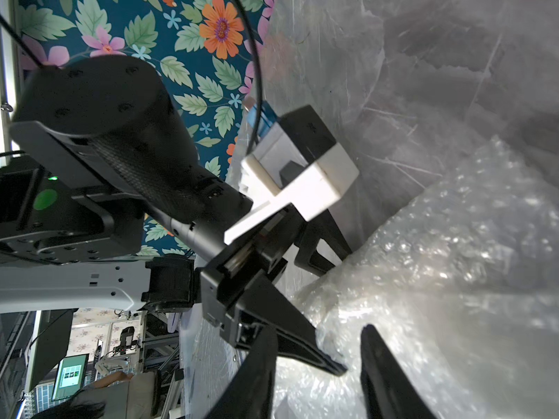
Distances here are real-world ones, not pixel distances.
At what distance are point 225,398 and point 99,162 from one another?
5.67 inches

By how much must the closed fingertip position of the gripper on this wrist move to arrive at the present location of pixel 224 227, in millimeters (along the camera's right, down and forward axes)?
(-52, -37, 86)

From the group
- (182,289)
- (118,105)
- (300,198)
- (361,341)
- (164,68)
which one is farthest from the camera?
(164,68)

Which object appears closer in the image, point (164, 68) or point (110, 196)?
point (110, 196)

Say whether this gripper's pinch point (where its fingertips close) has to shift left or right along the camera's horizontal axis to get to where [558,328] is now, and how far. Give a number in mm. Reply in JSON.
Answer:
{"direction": "right", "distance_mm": 119}

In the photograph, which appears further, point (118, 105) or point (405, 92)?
point (405, 92)

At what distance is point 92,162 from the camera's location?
154mm

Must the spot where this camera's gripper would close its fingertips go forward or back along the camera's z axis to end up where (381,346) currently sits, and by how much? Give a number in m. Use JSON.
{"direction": "back", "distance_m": 0.020}

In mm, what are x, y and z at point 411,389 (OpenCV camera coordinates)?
(35, 44, 58)

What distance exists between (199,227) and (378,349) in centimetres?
14.8

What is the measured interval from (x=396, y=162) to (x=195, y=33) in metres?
0.563

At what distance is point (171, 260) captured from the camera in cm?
44.1

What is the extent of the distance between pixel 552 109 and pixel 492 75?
39mm

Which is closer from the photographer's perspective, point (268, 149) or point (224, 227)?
point (268, 149)

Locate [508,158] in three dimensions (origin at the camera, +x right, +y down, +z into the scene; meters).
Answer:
(0.130, -0.027, 0.117)

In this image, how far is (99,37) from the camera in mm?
512

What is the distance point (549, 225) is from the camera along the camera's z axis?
10.1 centimetres

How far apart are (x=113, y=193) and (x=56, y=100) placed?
6.1 cm

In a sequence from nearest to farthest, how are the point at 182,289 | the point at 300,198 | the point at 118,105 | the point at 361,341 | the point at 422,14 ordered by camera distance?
the point at 361,341 → the point at 300,198 → the point at 118,105 → the point at 422,14 → the point at 182,289

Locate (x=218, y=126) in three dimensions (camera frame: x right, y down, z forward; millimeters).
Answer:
(-158, -211, 662)

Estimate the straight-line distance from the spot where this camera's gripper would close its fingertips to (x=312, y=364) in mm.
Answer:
84

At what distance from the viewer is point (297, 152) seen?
0.106 m

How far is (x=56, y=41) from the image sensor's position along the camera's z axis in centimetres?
50.2

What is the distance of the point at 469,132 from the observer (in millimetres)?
136

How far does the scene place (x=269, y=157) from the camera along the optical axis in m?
0.115

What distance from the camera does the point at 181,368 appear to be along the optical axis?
80.1 centimetres

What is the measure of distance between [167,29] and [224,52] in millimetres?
118
